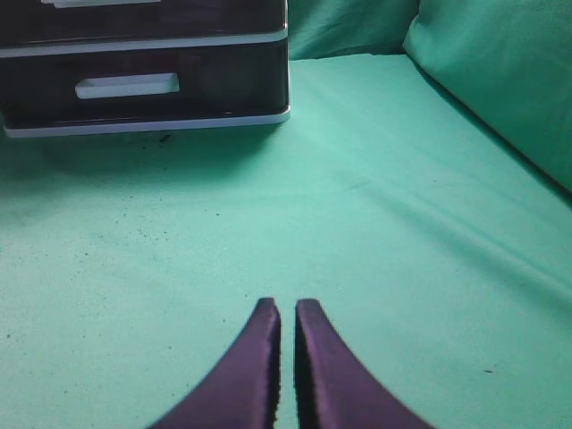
Looking at this photo, would you say the bottom drawer seen at column 142, row 84 is nearer to the camera than pixel column 559, row 219? Write 1 for yes and 0 for no.
0
What is the distance between the camera and pixel column 373, row 230 in inches? Reply in plain English.
Estimated at 14.0 in.
Which one is closer to the lens, pixel column 419, row 343 or pixel column 9, row 163, in this image? Reply in plain English.
Pretty sure it's pixel column 419, row 343.
Of pixel column 522, row 63 and pixel column 46, row 299, which has the smaller depth? Reply in plain English.
Pixel column 46, row 299 is closer to the camera.
How far away does pixel column 253, row 378 sit from the point where this was shot in inches? Reply in plain English.
It's about 3.0 in away.
How far do you reckon pixel column 373, row 230 is from the bottom drawer seen at column 142, row 84 in inches? Reply in plain English.
That's roughly 10.9 in.
